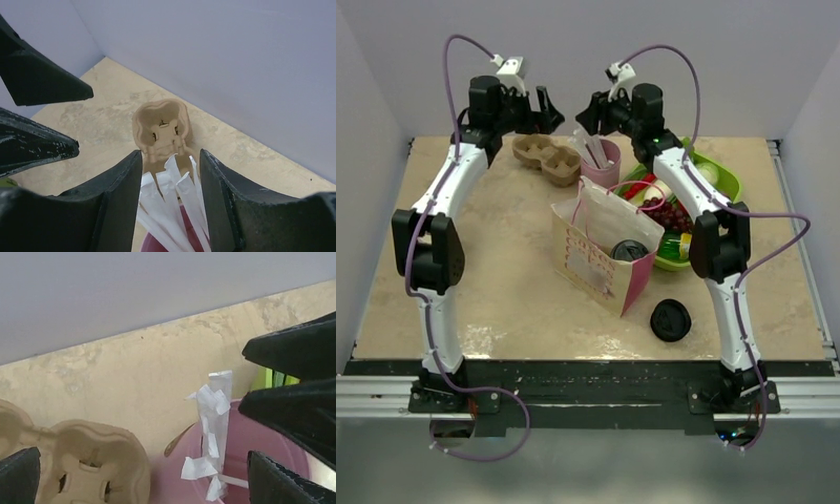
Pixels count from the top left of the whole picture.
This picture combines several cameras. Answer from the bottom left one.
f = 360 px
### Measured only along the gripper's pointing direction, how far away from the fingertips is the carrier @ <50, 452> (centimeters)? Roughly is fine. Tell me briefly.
For the fingertips to be even with the carrier @ <50, 452>, the arm must advance 10 centimetres.

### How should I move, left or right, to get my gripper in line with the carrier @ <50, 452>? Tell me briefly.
Horizontally, the carrier @ <50, 452> is offset from the gripper to the left.

